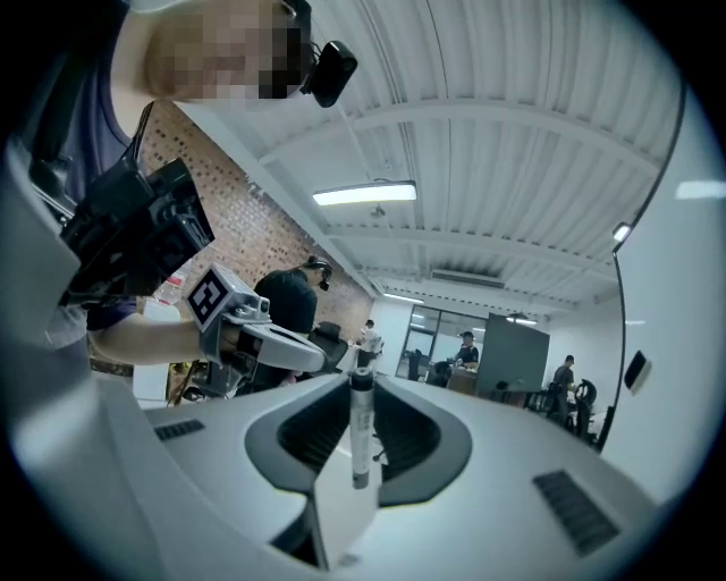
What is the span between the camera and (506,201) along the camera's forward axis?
1.481 m

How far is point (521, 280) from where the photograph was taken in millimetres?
2769

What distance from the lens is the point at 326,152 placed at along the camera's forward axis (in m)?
1.637

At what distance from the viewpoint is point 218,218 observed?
1469 mm

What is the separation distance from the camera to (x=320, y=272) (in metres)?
1.216

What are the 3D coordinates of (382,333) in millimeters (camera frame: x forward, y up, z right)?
(4841, -1340, 595)

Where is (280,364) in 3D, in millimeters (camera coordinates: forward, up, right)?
(173, -88, -92)

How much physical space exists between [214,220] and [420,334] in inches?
190.78

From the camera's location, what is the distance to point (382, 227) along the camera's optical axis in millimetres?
2764

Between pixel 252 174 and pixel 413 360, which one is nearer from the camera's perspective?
pixel 252 174

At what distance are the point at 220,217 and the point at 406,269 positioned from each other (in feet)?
12.024

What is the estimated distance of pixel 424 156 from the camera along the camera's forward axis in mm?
1397

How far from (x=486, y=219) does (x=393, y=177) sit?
131.3 cm

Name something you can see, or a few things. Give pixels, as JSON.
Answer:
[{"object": "marker", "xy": [360, 427]}]

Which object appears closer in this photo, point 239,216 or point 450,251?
point 239,216

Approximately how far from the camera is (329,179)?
2042 mm

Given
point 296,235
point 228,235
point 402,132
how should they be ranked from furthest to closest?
point 296,235, point 228,235, point 402,132

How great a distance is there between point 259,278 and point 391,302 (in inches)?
143.36
